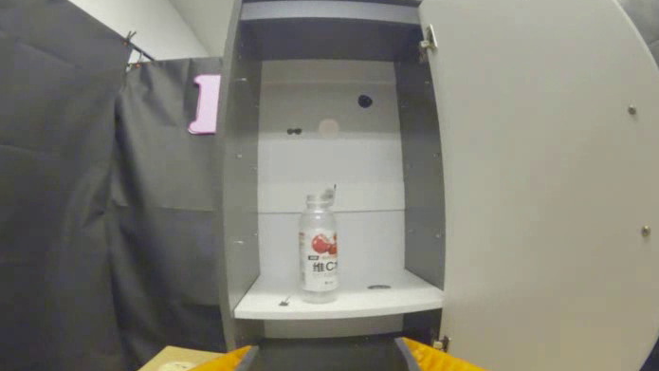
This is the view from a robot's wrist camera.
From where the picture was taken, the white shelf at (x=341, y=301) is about 531 mm away.
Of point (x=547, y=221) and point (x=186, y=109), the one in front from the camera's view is point (x=547, y=221).
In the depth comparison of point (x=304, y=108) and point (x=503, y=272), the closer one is point (x=503, y=272).
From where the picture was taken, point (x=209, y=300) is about 1009 mm away.
